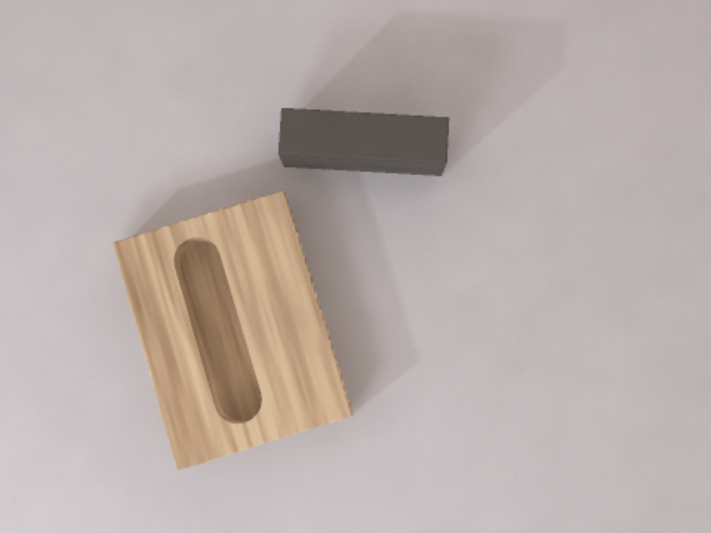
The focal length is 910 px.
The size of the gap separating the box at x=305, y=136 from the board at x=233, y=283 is 1.4 centimetres.
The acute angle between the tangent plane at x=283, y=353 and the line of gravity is 90 deg.
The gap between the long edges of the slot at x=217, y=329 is 2.2 centimetres.
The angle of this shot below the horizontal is 84 deg.
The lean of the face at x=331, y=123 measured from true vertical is 90 deg.
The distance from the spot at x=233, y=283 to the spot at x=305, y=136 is 7.5 centimetres.
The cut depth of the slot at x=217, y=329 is 1.6 centimetres.
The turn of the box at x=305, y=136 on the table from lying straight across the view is 4 deg.
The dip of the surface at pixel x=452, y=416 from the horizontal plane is 0 deg.
